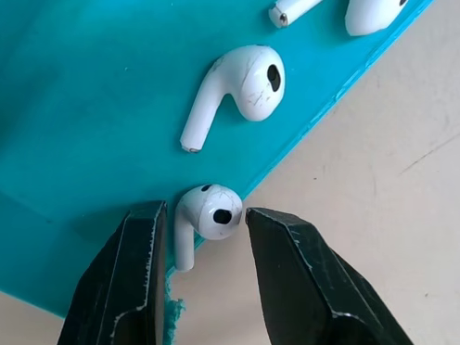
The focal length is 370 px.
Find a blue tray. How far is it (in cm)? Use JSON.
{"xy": [54, 113], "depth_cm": 8.5}
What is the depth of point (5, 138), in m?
0.087
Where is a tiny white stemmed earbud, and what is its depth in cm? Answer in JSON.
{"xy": [209, 210], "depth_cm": 8.9}
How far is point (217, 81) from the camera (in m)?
0.083
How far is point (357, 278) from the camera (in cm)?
6.5
